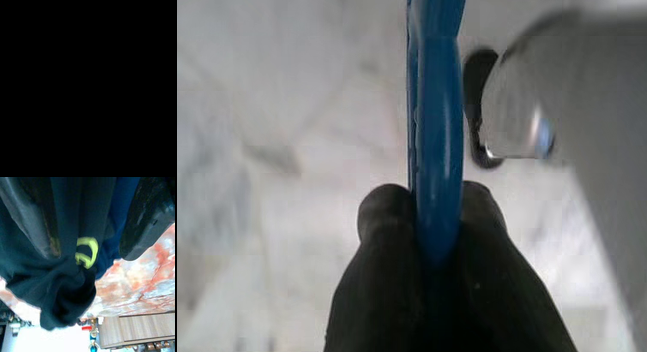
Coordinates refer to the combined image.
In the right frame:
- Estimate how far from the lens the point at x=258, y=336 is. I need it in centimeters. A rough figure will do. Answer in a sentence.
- The point at x=258, y=336 appears at a camera distance of 71 cm.
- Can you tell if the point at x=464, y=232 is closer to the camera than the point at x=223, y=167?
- yes
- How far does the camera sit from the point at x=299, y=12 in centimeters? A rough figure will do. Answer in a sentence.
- Along the camera's viewing axis, the point at x=299, y=12 is 57 cm out.
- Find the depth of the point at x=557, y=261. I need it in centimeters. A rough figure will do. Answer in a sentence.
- In this image, the depth of the point at x=557, y=261 is roughly 63 cm.
